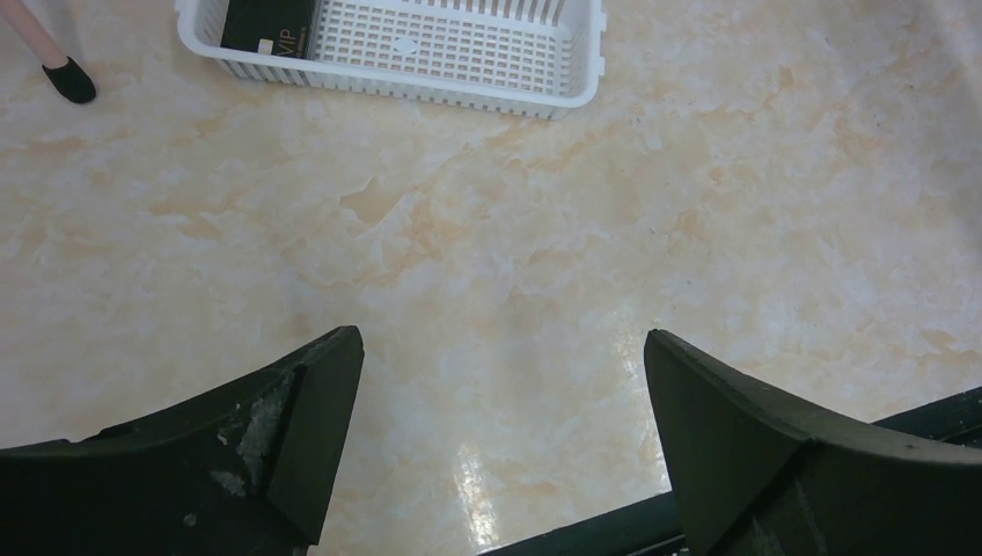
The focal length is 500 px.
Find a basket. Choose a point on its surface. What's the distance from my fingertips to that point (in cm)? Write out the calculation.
Where the fingertips would meet: pixel (499, 343), depth ≈ 14.9 cm
Basket: pixel (485, 55), depth ≈ 37.3 cm
Forward = object depth − fingertip depth = 37.3 − 14.9 = 22.4 cm
Right of the fingertips ≈ -1.0 cm
Down from the fingertips ≈ -18.6 cm
Total distance = √(forward² + right² + down²) = √(22.4² + (-1.0)² + (-18.6)²) = 29.1 cm
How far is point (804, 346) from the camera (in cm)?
36.8
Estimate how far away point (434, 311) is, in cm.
33.9
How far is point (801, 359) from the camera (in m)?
0.366
